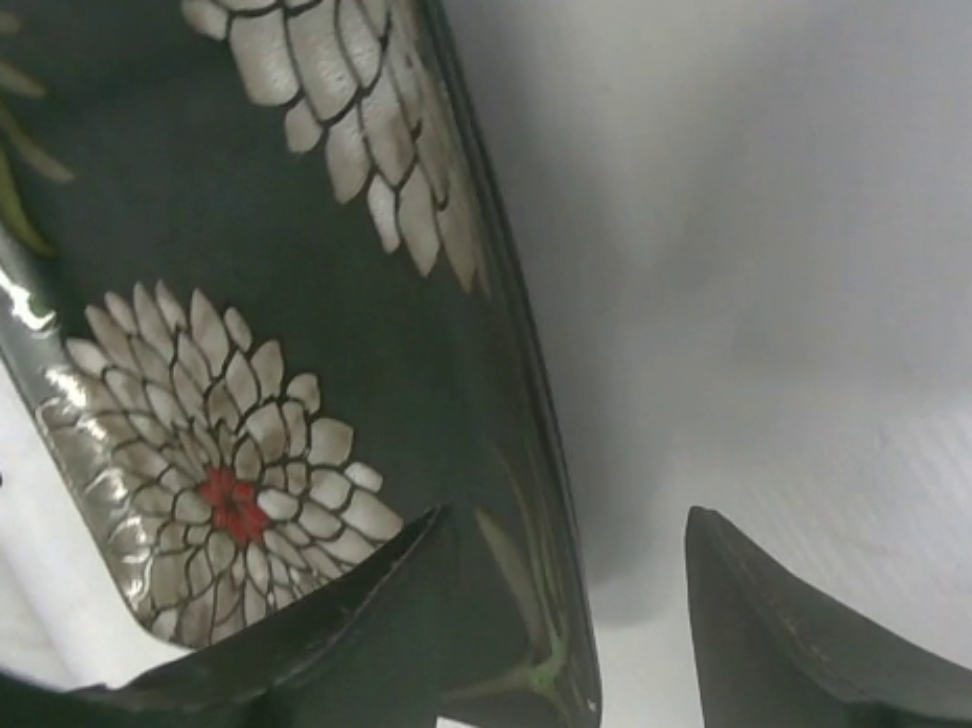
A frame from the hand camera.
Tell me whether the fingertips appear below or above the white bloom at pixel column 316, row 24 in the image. below
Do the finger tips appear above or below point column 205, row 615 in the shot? above
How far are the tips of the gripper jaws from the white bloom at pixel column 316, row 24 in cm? ~12 centimeters
